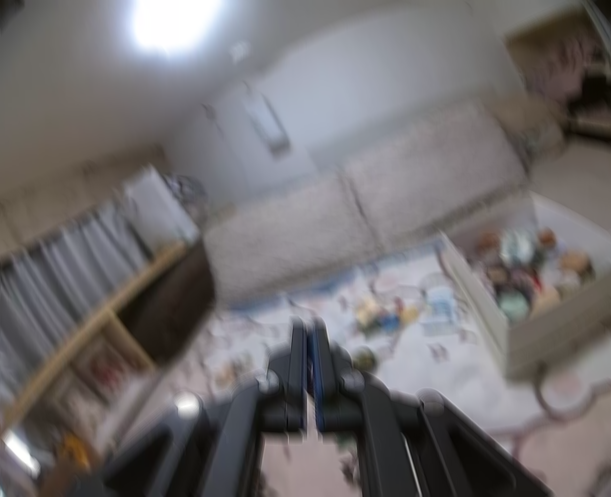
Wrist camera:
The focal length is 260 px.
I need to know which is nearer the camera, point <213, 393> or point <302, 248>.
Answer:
point <213, 393>
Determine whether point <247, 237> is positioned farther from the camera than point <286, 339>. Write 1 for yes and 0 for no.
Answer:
1
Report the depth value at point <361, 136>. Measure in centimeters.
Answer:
around 123.9 centimetres
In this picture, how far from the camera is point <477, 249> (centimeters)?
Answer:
around 47.5 centimetres
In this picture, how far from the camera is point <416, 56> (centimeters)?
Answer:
around 98.7 centimetres
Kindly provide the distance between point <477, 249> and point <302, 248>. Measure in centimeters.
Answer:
around 59.4 centimetres
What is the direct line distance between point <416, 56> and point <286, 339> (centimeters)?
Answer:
around 145.5 centimetres
